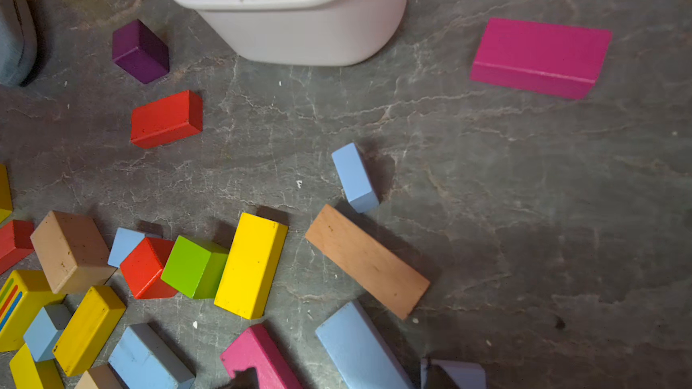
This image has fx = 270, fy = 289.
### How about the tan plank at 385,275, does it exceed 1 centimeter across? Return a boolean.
True

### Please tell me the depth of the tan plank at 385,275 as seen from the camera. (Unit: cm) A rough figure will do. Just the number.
15

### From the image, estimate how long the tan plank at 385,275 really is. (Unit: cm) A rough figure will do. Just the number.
7

